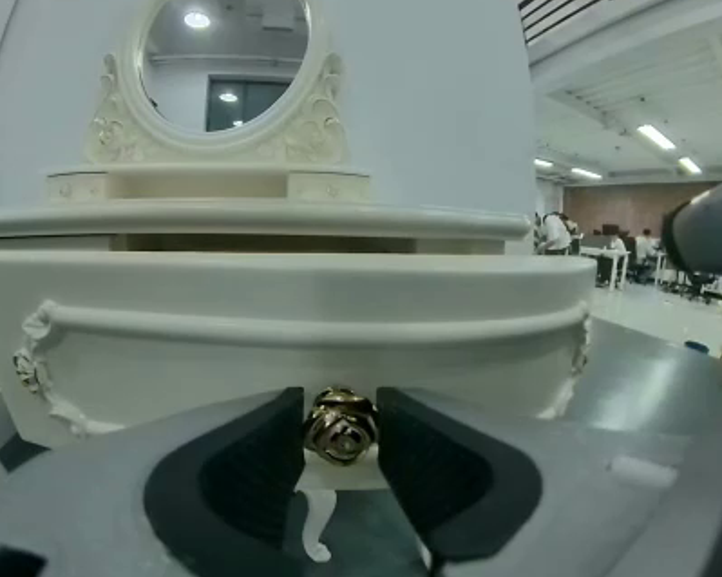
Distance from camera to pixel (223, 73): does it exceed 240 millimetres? yes
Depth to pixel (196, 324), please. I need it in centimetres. Somewhere near 11.4 centimetres.
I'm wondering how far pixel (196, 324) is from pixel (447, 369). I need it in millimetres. Roughly 123 millimetres in a straight line.
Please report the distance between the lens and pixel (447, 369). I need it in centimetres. Around 13.4 centimetres.
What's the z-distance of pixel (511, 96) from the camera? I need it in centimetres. Pixel (511, 96) sits about 76.8 centimetres away.
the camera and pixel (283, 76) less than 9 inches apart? no
